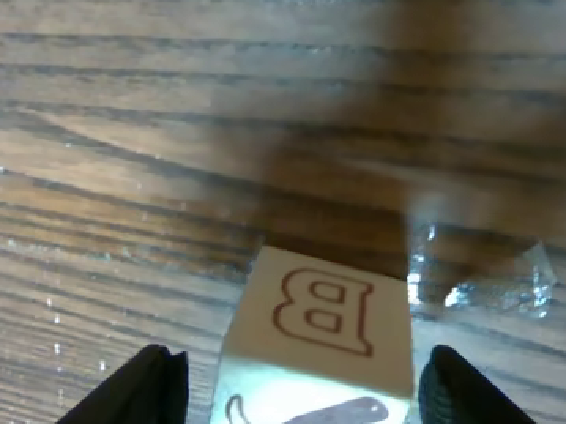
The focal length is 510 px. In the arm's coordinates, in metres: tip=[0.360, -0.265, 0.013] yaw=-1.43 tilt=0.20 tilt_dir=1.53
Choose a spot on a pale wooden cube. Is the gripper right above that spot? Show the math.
Pale wooden cube: at (312, 396)
Spot straight below the gripper: (280, 376)
Offset right in the picture: about 0.007 m
Offset up in the picture: about 0.010 m, after correcting for the viewing angle (in raw pixels, the point is below the landing spot)
Picture right, in the arm's axes = (cos(yaw), sin(yaw)) = (cos(-1.43), sin(-1.43)) = (0.140, -0.990)
Picture up, in the arm's axes = (-sin(yaw), cos(yaw)) = (0.990, 0.140)
Move = offset right * picture right + offset up * picture up = 0.007 * (0.140, -0.990) + 0.010 * (0.990, 0.140) = (0.011, -0.006) m
New position = tip + move = (0.360, -0.265) + (0.011, -0.006) = (0.371, -0.271) m
Distance to move = sqrt(0.011^2 + (-0.006)^2) = 0.013 m
Lined up (within 0.02 m)? 0.013 < 0.02, so yes
